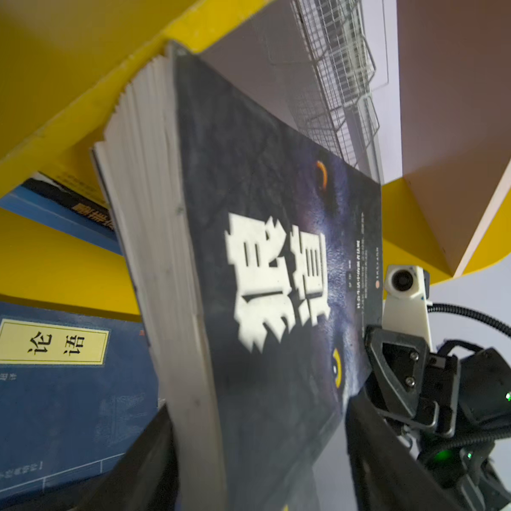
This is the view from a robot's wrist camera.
How far ahead, along the approach direction, is the pale-yellow label at x=32, y=343 from the gripper fingers, in cm? A rough figure will do. -> 12
For alignment with the pale-yellow label at x=32, y=343, would you move the gripper left or right? -> left
The black book at x=248, y=217: lateral and vertical shift needed to align the TCP, in cm? A rough figure will do. -> 0 left and 5 up
How far in front of the end effector tip, along its axis, is the black book at x=248, y=217, in cm? A rough figure will do. -> 3
Along the approach axis only, how far from the fingertips to the navy book at x=49, y=396, in cm? A rough figure will do. -> 10
The navy book at x=49, y=396 sideways from the fingers: how far, in cm? A rough figure will do. -> 17 left
